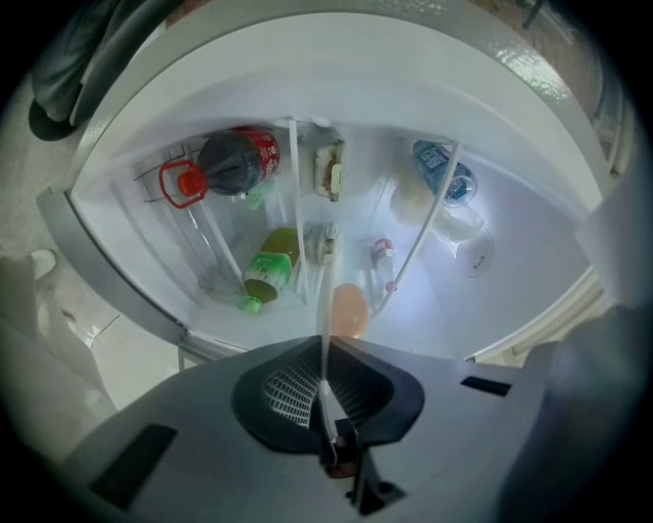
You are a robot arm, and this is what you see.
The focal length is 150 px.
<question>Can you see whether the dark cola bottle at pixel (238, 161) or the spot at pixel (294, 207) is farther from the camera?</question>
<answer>The spot at pixel (294, 207)</answer>
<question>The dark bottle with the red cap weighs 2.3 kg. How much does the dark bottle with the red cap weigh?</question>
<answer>The dark bottle with the red cap weighs 2.3 kg.</answer>
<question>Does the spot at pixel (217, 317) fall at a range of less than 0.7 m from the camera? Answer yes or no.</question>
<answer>Yes</answer>
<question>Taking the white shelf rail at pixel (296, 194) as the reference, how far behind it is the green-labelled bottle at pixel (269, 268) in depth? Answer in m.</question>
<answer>0.171 m</answer>
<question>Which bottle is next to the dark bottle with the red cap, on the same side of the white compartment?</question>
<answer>A bottle of yellow-green liquid with a green cap is next to it.</answer>
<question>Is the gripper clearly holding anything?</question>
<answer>No, nothing can be clearly seen held in the gripper.</answer>
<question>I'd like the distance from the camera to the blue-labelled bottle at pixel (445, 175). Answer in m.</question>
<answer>0.156 m</answer>
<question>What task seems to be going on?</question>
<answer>The gripper seems to be reaching into a white, fridge-like compartment to pick up or place an item.</answer>
